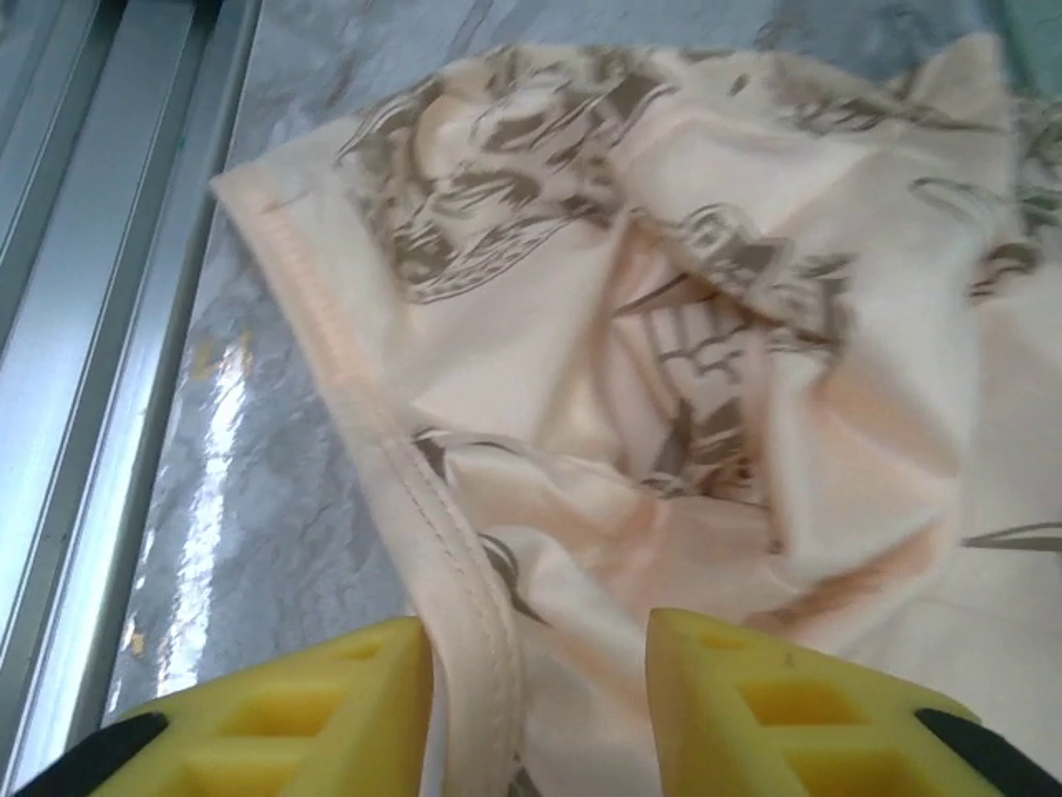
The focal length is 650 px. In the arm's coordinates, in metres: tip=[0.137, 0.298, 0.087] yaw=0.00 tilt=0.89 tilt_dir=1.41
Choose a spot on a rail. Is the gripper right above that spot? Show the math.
Rail: at (100, 249)
Going straight down, the gripper lands at: (529, 649)
Gap right in the image ≈ -0.114 m
Gap up in the image ≈ 0.111 m
Image right, in the arm's axes = (cos(yaw), sin(yaw)) = (cos(0.00), sin(0.00)) = (1.000, 0.000)
Image up, in the arm's axes = (-sin(yaw), cos(yaw)) = (0.000, 1.000)
Move = gap right × image right + gap up × image up = -0.114 × (1.000, 0.000) + 0.111 × (0.000, 1.000) = (-0.114, 0.111) m
New position = tip + move = (0.137, 0.298) + (-0.114, 0.111) = (0.023, 0.409) m
Distance to move = √((-0.114)² + 0.111²) = 0.159 m
Lined up (within 0.02 m)? 0.159 ≥ 0.02, so no
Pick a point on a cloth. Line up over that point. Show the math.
Cloth: at (714, 332)
Going straight down, the gripper lands at: (529, 649)
Gap right in the image ≈ 0.049 m
Gap up in the image ≈ 0.073 m
Image right, in the arm's axes = (cos(yaw), sin(yaw)) = (cos(0.00), sin(0.00)) = (1.000, 0.000)
Image up, in the arm's axes = (-sin(yaw), cos(yaw)) = (0.000, 1.000)
Move = gap right × image right + gap up × image up = 0.049 × (1.000, 0.000) + 0.073 × (0.000, 1.000) = (0.049, 0.073) m
New position = tip + move = (0.137, 0.298) + (0.049, 0.073) = (0.186, 0.371) m
Distance to move = √(0.049² + 0.073²) = 0.088 m
Lined up before the move (within 0.02 m)? 0.088 ≥ 0.02, so no
